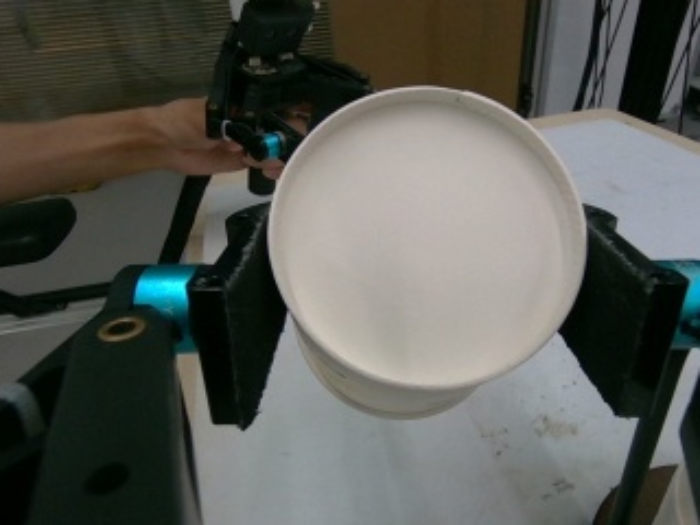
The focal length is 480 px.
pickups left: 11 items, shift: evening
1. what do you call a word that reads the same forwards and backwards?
it's called a palindrome.
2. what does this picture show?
a black gripper with bright blue parts holds a round white container above a pale table, while a person's hand is by another black device in the background.
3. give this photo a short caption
gripper holding a white paper container
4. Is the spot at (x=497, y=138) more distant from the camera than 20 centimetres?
no
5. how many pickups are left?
there are 11 items left to pick up.
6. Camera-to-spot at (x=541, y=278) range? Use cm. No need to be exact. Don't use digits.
nine centimetres
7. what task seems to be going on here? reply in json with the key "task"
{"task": "gripping a white paper container above a table"}
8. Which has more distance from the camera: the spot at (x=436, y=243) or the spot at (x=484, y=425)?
the spot at (x=484, y=425)
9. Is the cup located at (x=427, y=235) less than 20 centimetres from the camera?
yes
